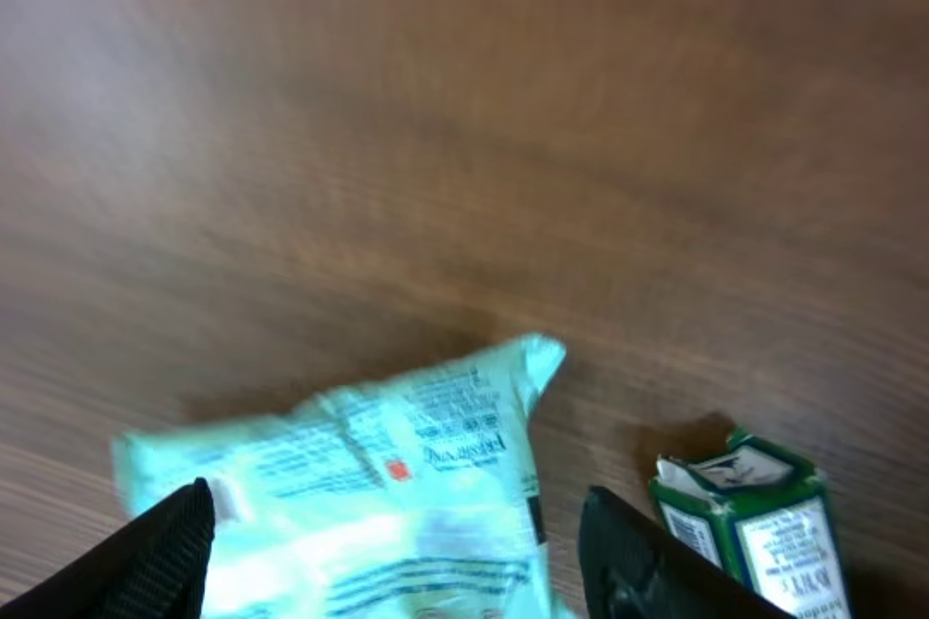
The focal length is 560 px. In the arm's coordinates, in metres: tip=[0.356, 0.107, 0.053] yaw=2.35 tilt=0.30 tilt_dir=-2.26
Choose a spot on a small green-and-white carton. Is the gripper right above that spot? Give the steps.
Small green-and-white carton: at (747, 516)
Where the gripper would land: (400, 435)
Error right in the image ≈ 0.081 m
Error up in the image ≈ -0.019 m
Image right, in the arm's axes = (cos(yaw), sin(yaw)) = (cos(2.35), sin(2.35)) = (-0.703, 0.711)
Image up, in the arm's axes = (-sin(yaw), cos(yaw)) = (-0.711, -0.703)
Move = error right × image right + error up × image up = 0.081 × (-0.703, 0.711) + (-0.019) × (-0.711, -0.703) = (-0.043, 0.071) m
Goal = tip + move = (0.356, 0.107) + (-0.043, 0.071) = (0.313, 0.178) m
Distance to move = √((-0.043)² + 0.071²) = 0.083 m
Lined up (within 0.02 m)? 0.083 ≥ 0.02, so no
